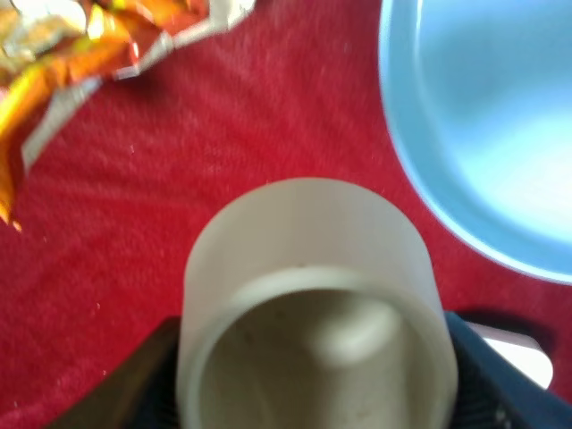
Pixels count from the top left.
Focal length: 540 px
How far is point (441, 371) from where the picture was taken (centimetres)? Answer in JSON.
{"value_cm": 9.0}
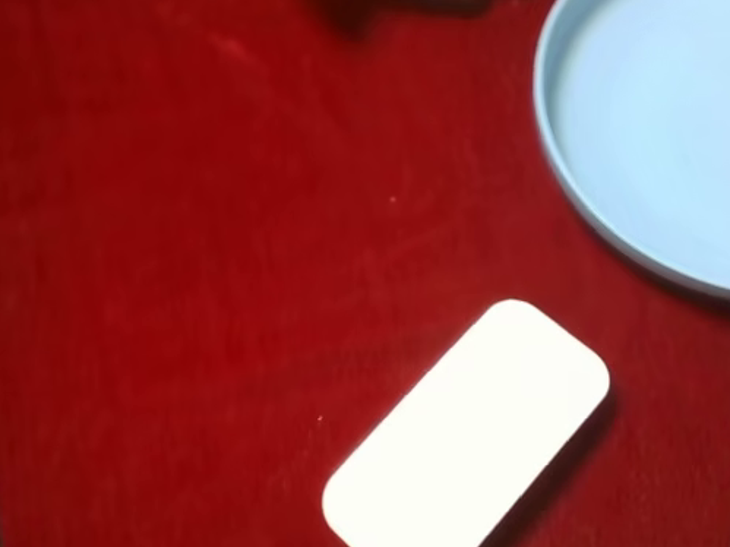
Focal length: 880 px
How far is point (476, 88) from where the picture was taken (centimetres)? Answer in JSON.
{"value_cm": 47.6}
